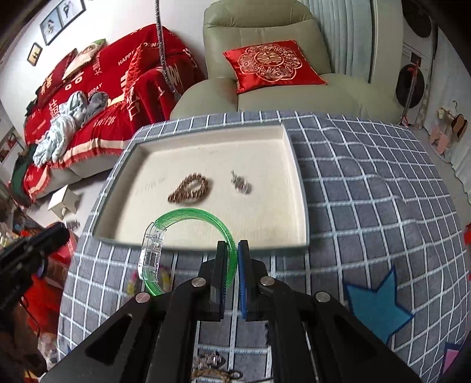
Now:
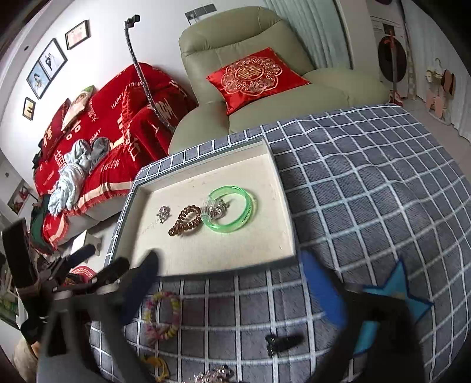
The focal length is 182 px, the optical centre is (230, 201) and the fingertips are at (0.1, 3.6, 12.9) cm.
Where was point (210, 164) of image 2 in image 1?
[219, 136]
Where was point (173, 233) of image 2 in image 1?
[173, 200]
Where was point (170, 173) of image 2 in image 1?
[174, 137]
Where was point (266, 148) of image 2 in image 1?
[283, 134]
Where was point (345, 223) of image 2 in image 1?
[350, 224]
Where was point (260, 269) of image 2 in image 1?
[266, 253]
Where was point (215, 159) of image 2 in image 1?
[226, 132]
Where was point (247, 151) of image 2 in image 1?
[261, 132]
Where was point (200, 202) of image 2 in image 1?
[206, 173]
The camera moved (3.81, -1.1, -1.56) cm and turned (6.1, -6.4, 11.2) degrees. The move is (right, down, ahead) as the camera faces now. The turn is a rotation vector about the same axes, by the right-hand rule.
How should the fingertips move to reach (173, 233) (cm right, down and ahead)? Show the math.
Match in image 1: (173, 200)
Lens distortion: small
Corrected for the turn = (173, 200) rotated by (-6.1, 6.4, -11.2) degrees = (197, 228)
Parallax in x = 197 − 173 = 24 px
Pixels from centre = 197 − 230 = -33 px
Depth = (focal length × move right − pixels from centre × move ahead) / parallax = (182 × 3.81 − (-33) × (-1.56)) / 24 = (693.42 − 51.48) / 24 = 641.94 / 24 = 26.7 cm
Right of the camera ≈ -8.8 cm
Down from the camera ≈ 4.9 cm
From the fingertips = (right, down, depth) − fingertips = (-8.8, 4.9, 26.7) − (0.1, 3.6, 12.9) = (-8.9, 1.3, 13.8) cm
Between the fingers? no
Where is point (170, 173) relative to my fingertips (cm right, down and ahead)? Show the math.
Match in image 1: (174, 137)
Lens distortion: too large to triangulate
Estimated depth ≈ 34.7 cm
Right of the camera ≈ -12.0 cm
Down from the camera ≈ -5.5 cm
From the fingertips = (right, down, depth) − fingertips = (-12.0, -5.5, 34.7) − (0.1, 3.6, 12.9) = (-12.1, -9.1, 21.8) cm
Between the fingers? no
